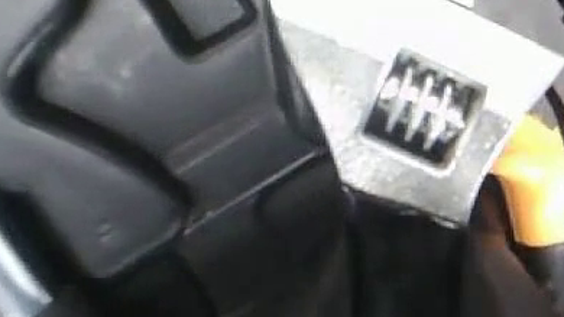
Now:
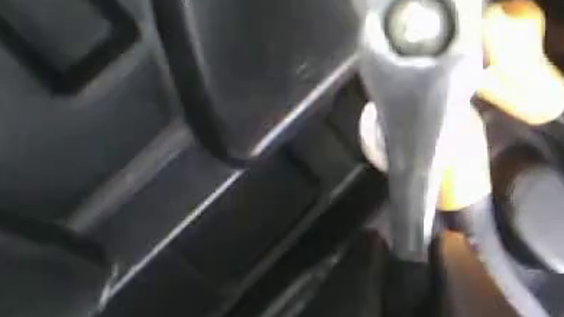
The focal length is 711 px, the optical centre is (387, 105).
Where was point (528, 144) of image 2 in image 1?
out of view
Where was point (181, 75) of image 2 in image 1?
[278, 55]
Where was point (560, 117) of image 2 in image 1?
out of view
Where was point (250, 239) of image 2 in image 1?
[334, 227]
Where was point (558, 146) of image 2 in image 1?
out of view
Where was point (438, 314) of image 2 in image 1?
on the gripper
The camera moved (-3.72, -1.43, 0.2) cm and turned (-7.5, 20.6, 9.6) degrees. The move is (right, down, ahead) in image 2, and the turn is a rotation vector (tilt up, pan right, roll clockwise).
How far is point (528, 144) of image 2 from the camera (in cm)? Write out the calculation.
Same point in image 1: out of view, so can't triangulate
Estimated depth: about 17.9 cm
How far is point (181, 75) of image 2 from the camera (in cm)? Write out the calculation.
Same point in image 1: (278, 55)
Lens distortion: small
Without the rotation = (278, 55) rotated by (7.5, -20.6, -9.6) degrees = (-33, -8)
Disparity in x = -33 - 181 = -214 px
Pixels from centre = -33 - 387 = -420 px
Depth = (focal length * move right - pixels from centre * move ahead) / disparity = (711 * (-3.72) - (-420) * 0.2) / (-214) = (-2644.92 - (-84)) / (-214) = -2560.92 / (-214) = 12.0 cm
